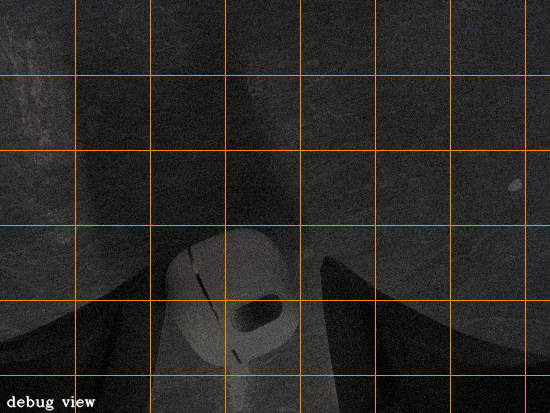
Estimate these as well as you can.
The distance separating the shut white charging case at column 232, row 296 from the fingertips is two centimetres.
